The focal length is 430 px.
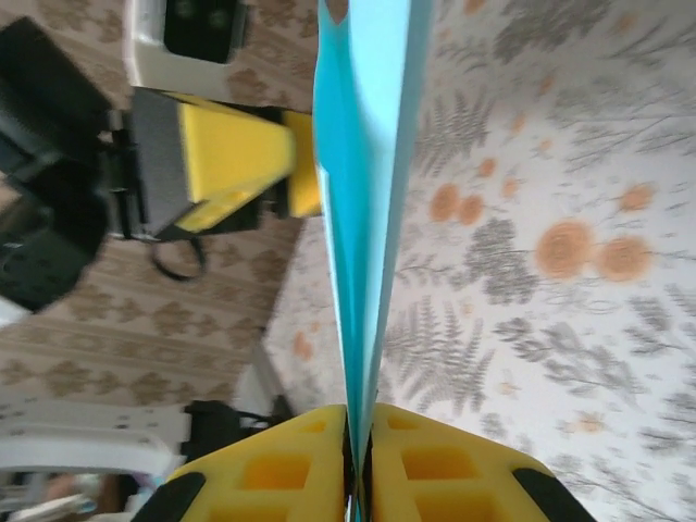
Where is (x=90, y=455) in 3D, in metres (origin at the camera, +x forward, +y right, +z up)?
(0.415, -0.257, -0.192)

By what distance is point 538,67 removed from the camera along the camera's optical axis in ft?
1.151

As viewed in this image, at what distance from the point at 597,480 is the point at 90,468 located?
44.7 centimetres

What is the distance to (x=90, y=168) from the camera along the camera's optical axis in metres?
0.250

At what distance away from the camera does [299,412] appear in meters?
0.574

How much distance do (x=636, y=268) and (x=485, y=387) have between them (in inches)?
5.21

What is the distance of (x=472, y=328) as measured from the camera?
13.46 inches

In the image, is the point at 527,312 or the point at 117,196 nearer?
the point at 117,196

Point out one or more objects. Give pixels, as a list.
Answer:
- paper [364,163]

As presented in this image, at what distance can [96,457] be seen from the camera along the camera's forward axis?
41.7cm

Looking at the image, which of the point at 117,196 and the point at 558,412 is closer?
the point at 117,196

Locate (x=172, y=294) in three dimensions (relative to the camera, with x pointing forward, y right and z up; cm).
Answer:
(75.3, -31.8, -6.0)

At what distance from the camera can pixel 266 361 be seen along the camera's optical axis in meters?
0.737

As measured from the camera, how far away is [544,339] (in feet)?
0.926

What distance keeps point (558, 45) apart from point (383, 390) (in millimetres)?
343

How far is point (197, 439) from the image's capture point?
0.465m

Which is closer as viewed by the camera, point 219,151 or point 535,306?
point 219,151

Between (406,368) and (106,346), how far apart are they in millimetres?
583
